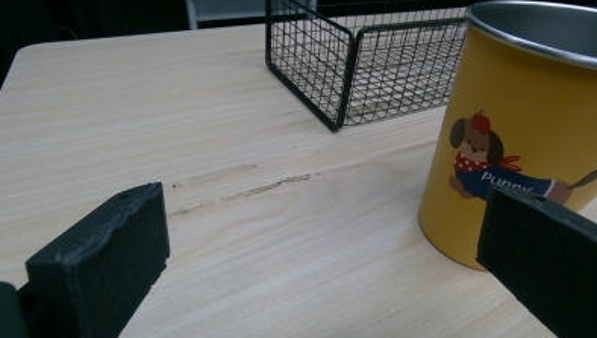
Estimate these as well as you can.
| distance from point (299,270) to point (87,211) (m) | 0.129 |
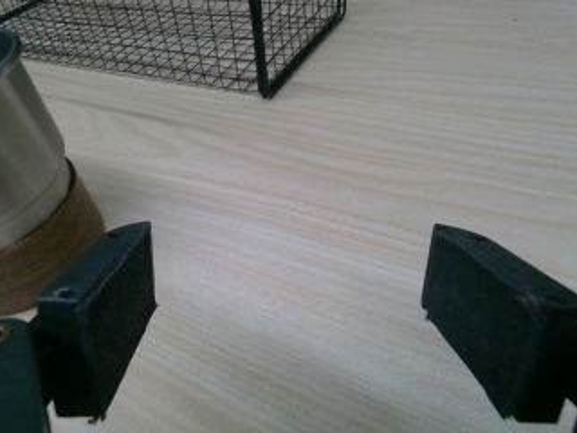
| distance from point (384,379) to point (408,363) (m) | 0.010 |
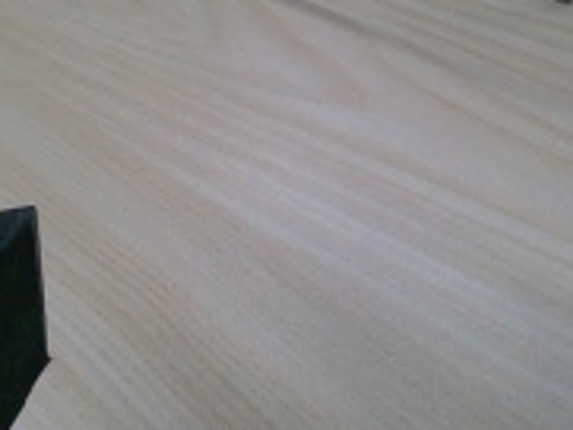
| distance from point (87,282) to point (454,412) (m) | 0.091 |
